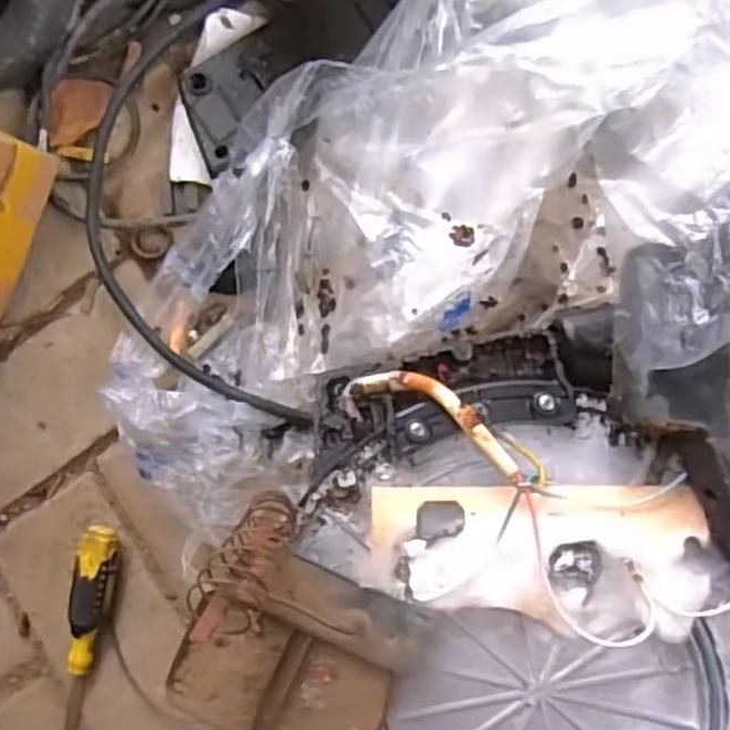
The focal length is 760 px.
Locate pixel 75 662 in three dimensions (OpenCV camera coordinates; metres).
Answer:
(-0.184, 0.189, 0.450)

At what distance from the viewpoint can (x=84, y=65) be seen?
0.536 metres

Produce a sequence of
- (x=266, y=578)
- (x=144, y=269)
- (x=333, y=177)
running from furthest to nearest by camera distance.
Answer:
(x=144, y=269) > (x=333, y=177) > (x=266, y=578)

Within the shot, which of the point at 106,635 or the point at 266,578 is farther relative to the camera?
the point at 106,635

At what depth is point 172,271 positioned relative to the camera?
480 millimetres

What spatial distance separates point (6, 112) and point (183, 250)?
0.613 ft

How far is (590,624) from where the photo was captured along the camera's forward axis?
40.8cm

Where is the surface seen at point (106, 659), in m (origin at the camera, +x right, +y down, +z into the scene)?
(-0.169, 0.192, 0.465)

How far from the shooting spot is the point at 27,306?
1.668ft

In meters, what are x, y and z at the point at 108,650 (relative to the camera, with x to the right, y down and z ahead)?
(-0.167, 0.186, 0.466)

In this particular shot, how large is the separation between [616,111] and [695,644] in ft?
0.872

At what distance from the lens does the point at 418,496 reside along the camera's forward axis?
16.41 inches

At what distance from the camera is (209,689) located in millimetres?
386

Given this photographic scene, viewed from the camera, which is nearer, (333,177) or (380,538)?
(380,538)

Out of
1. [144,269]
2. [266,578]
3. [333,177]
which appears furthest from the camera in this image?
[144,269]

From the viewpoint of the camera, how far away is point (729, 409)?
38.9cm

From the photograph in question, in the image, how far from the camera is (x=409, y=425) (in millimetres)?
420

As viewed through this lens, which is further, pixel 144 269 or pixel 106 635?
pixel 144 269

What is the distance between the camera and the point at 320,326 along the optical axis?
1.561 ft

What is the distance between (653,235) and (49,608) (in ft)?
1.371

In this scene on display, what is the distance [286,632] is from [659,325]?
0.239 meters

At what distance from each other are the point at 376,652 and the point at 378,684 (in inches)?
0.78

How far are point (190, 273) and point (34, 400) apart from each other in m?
0.144
